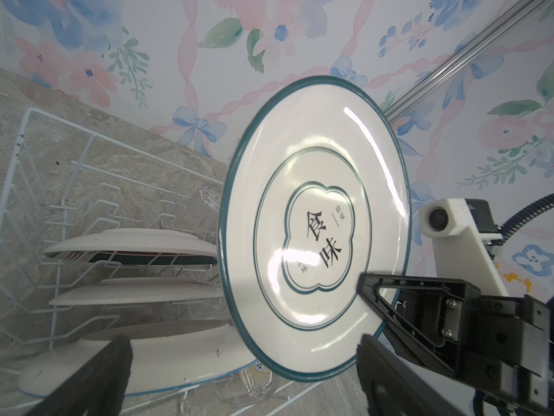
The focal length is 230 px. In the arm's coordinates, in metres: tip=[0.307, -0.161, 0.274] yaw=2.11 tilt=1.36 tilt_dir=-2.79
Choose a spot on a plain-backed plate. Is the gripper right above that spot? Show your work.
Plain-backed plate: at (184, 353)
Where the gripper would land: (149, 390)
Gap right in the image ≈ 0.017 m
Gap up in the image ≈ 0.021 m
Image right, in the arm's axes = (cos(yaw), sin(yaw)) = (cos(2.11), sin(2.11)) = (-0.513, 0.858)
Image up, in the arm's axes = (-sin(yaw), cos(yaw)) = (-0.858, -0.513)
Move = gap right × image right + gap up × image up = 0.017 × (-0.513, 0.858) + 0.021 × (-0.858, -0.513) = (-0.027, 0.004) m
New position = tip + move = (0.307, -0.161) + (-0.027, 0.004) = (0.280, -0.157) m
Distance to move = √((-0.027)² + 0.004²) = 0.027 m
Lined up (within 0.02 m)? 0.027 ≥ 0.02, so no
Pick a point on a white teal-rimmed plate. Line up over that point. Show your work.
White teal-rimmed plate: at (315, 213)
Where the gripper would land: (149, 390)
Gap right in the image ≈ 0.046 m
Gap up in the image ≈ 0.086 m
Image right, in the arm's axes = (cos(yaw), sin(yaw)) = (cos(2.11), sin(2.11)) = (-0.513, 0.858)
Image up, in the arm's axes = (-sin(yaw), cos(yaw)) = (-0.858, -0.513)
Move = gap right × image right + gap up × image up = 0.046 × (-0.513, 0.858) + 0.086 × (-0.858, -0.513) = (-0.097, -0.005) m
New position = tip + move = (0.307, -0.161) + (-0.097, -0.005) = (0.210, -0.166) m
Distance to move = √((-0.097)² + (-0.005)²) = 0.097 m
Lined up before moving (within 0.02 m)? 0.097 ≥ 0.02, so no
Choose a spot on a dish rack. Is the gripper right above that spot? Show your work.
Dish rack: at (73, 191)
Where the gripper would land: (149, 390)
Gap right in the image ≈ -0.117 m
Gap up in the image ≈ 0.251 m
Image right, in the arm's axes = (cos(yaw), sin(yaw)) = (cos(2.11), sin(2.11)) = (-0.513, 0.858)
Image up, in the arm's axes = (-sin(yaw), cos(yaw)) = (-0.858, -0.513)
Move = gap right × image right + gap up × image up = -0.117 × (-0.513, 0.858) + 0.251 × (-0.858, -0.513) = (-0.155, -0.229) m
New position = tip + move = (0.307, -0.161) + (-0.155, -0.229) = (0.152, -0.390) m
Distance to move = √((-0.155)² + (-0.229)²) = 0.277 m
Lined up (within 0.02 m)? 0.277 ≥ 0.02, so no
